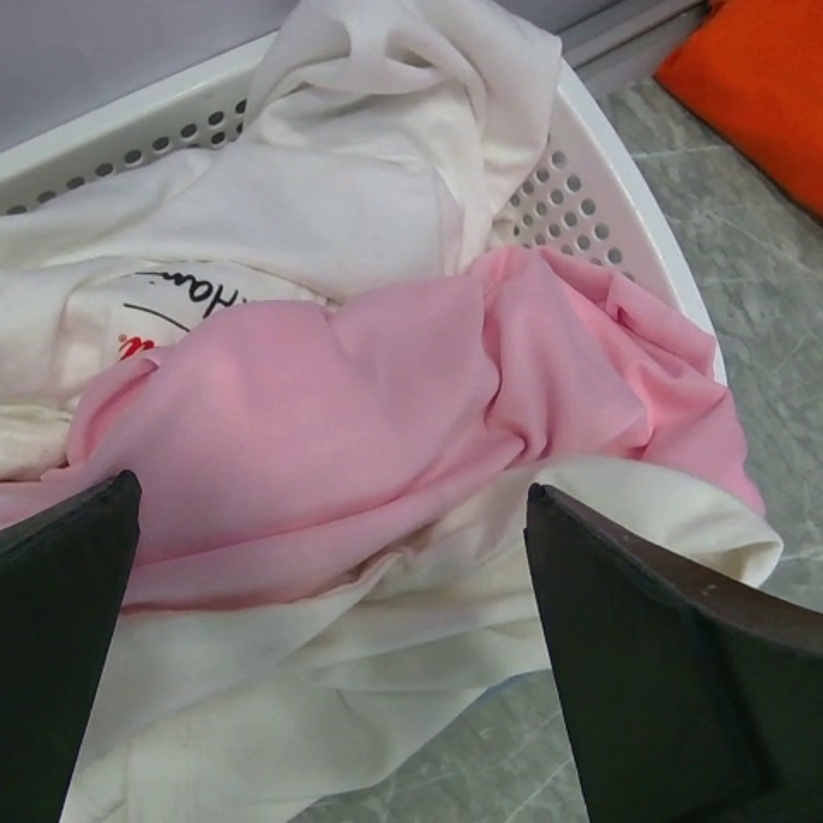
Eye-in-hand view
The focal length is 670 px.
<question>Moving the white basket at (587,204) away from the photo's centre by pulling: which side is the puller on, left or right?</question>
<answer>Right</answer>
<question>For the white basket at (587,204) to come late in a sideways sweep across the picture, which side should the sweep start on, left or right?</question>
<answer>Left</answer>
<question>Which vertical edge of the frame is the closest one to the orange t-shirt at (799,81), right or left?</question>
<answer>Right</answer>
<question>If this photo were rotated 180 degrees, would the orange t-shirt at (799,81) end up right of centre?</question>
<answer>No</answer>
